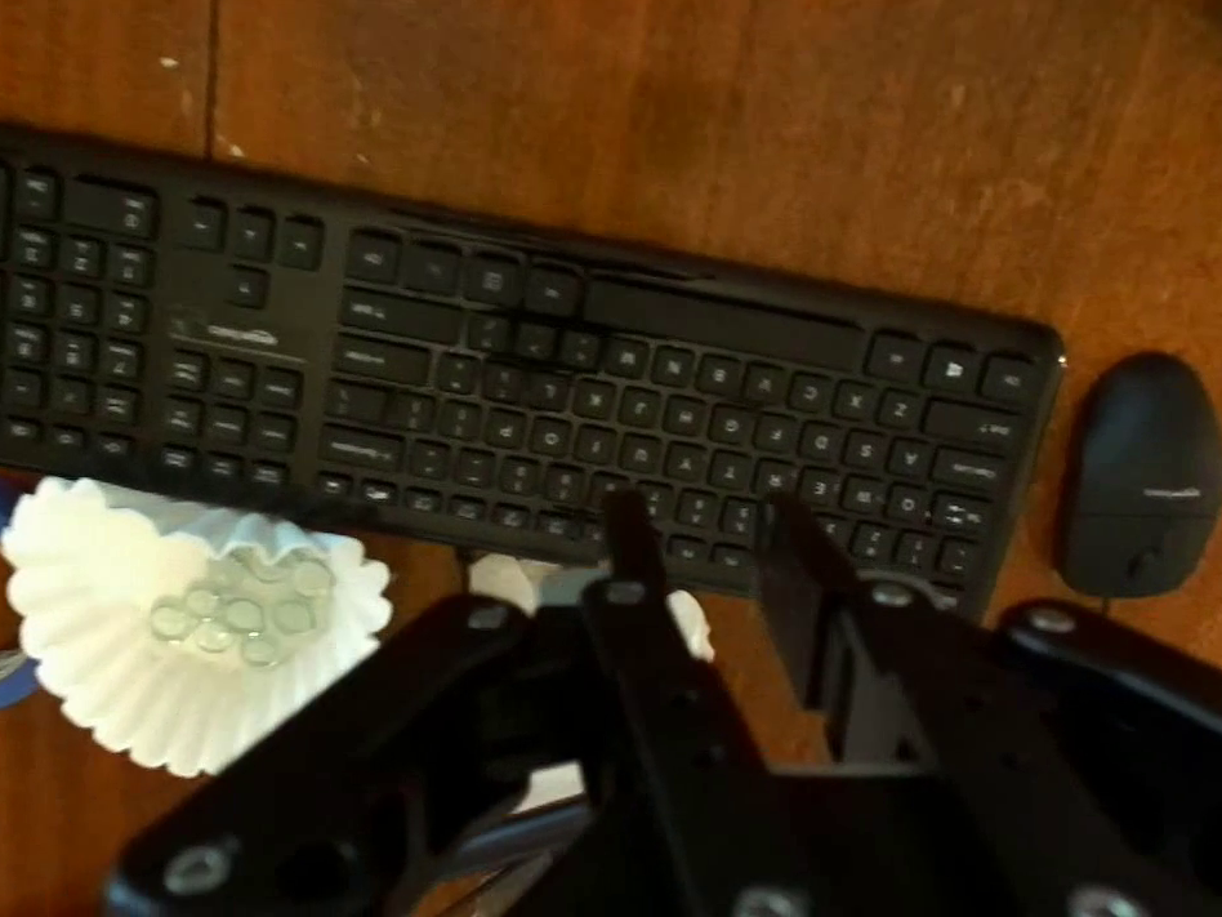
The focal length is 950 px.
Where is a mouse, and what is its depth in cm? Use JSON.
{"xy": [1142, 472], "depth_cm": 38.2}
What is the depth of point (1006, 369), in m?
0.38
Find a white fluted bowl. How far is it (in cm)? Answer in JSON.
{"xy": [214, 622], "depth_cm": 43.5}
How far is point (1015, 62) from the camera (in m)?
0.36
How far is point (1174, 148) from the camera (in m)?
0.37
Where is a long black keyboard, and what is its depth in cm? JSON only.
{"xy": [495, 361], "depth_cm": 38.1}
